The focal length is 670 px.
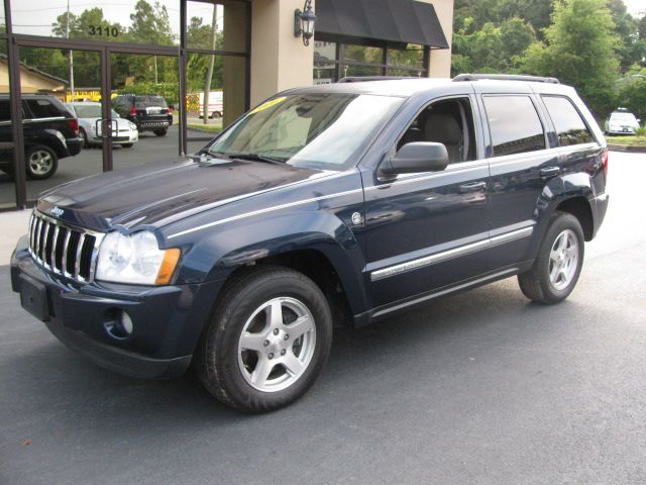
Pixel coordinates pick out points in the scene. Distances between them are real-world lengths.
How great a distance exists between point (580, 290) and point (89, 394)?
4.37 metres

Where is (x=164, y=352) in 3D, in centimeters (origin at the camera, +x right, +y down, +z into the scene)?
(-76, 52, 323)

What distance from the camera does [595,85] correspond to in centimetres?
4603

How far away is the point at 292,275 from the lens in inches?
143

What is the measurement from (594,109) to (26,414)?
48145 millimetres

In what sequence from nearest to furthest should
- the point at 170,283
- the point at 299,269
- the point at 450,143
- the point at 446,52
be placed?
1. the point at 170,283
2. the point at 299,269
3. the point at 450,143
4. the point at 446,52

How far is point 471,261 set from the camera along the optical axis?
4.62 meters

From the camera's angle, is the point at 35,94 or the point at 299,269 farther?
the point at 35,94

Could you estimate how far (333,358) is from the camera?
4.46 meters

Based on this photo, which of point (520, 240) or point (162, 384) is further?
point (520, 240)

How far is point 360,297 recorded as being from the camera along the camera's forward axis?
13.0 feet

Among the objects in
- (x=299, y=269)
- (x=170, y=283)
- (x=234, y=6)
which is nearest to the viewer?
(x=170, y=283)

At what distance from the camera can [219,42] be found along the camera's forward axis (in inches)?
474

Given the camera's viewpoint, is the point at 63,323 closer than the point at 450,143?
Yes

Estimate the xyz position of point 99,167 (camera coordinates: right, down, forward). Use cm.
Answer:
(-351, -118, 1058)

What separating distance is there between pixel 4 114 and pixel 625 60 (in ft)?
250

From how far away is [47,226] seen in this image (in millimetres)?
3762

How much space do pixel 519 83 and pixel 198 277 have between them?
332 centimetres

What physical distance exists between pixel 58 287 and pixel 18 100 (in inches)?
276

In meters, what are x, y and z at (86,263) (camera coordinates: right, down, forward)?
(-1.19, 0.10, 3.38)

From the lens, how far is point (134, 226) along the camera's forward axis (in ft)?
10.7

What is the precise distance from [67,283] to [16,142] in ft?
22.7

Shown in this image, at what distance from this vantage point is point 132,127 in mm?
10938
